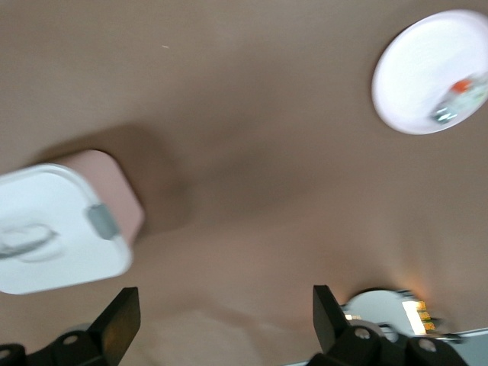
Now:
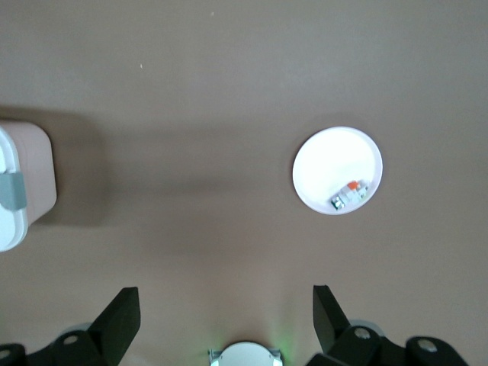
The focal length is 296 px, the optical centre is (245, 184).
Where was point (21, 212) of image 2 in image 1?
[119, 236]
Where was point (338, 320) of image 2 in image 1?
on the gripper
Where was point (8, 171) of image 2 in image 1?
[93, 205]
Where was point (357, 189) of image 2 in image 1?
[470, 88]
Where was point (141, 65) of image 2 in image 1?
[165, 45]
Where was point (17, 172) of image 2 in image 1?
[100, 203]
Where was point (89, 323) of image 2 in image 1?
[214, 307]
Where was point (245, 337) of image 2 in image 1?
[368, 286]
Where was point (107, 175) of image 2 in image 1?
[177, 173]
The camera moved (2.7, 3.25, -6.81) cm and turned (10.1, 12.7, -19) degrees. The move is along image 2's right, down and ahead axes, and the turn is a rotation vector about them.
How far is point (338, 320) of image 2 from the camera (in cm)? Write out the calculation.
Same point in image 1: it moves with the camera, so can't triangulate
Depth by eye ~ 11.4 cm
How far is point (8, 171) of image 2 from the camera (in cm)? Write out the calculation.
Same point in image 1: (93, 205)
Lens distortion: small
With the camera's turn undone = (93, 205) rotated by (-10.1, -12.7, 19) degrees = (-12, 193)
Disparity in y = 193 - 171 = 22 px
Pixels from centre = 193 - 184 = 9 px
Depth = (focal length * move down - pixels from centre * move ahead) / disparity = (296 * 3.25 - 9 * (-6.81)) / 22 = (962 - (-61.29)) / 22 = 1023.29 / 22 = 46.5 cm
